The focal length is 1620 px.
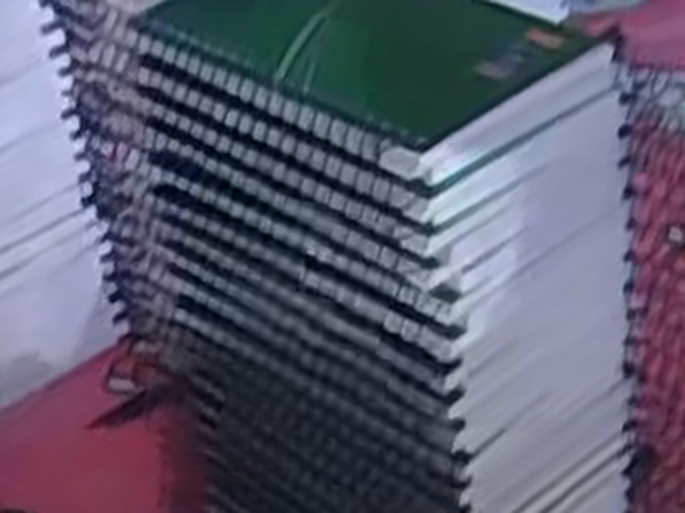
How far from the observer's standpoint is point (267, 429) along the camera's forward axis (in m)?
0.565

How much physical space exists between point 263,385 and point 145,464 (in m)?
0.147

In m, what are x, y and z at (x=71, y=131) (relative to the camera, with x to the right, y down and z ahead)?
(-0.118, -0.054, 0.696)

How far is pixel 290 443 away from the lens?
55.9 cm

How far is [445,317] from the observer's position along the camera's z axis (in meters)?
0.468

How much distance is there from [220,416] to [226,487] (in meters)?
0.035

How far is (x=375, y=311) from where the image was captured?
48.2 cm

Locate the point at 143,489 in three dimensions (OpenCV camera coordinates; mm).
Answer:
(-83, 97, 672)

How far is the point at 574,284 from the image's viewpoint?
0.512 meters

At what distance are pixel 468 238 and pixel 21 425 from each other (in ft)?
1.050

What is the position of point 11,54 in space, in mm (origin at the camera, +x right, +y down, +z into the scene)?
(-138, -84, 663)

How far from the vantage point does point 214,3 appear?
54.6 cm

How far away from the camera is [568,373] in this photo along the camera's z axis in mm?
526

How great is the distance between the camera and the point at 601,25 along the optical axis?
104.5 cm

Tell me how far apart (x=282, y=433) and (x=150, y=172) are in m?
0.100

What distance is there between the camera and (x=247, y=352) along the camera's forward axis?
549 millimetres
